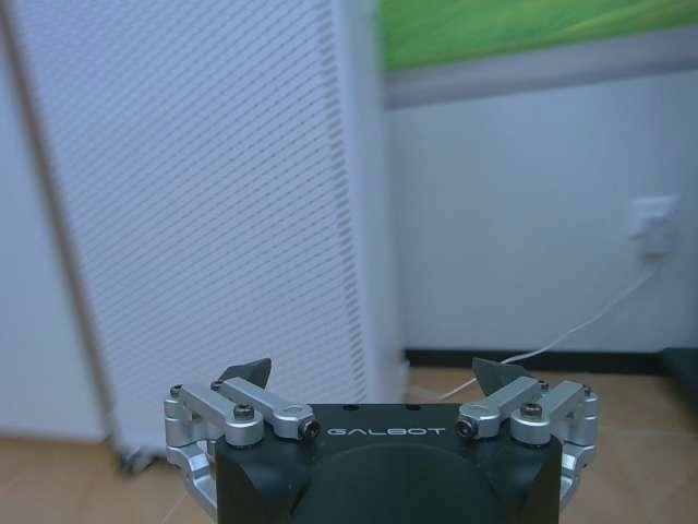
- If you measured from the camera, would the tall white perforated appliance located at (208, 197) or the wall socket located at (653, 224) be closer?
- The tall white perforated appliance.
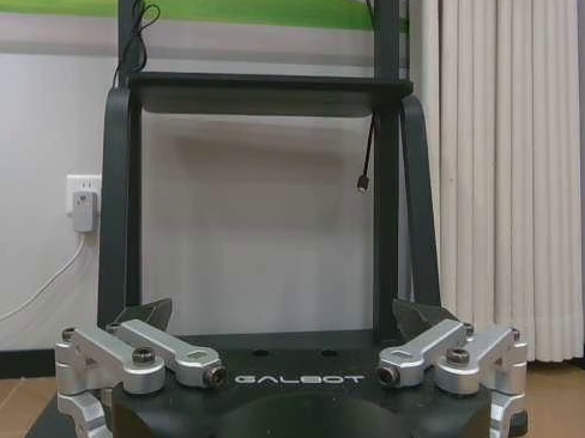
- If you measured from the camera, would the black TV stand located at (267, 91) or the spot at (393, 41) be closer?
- The black TV stand located at (267, 91).
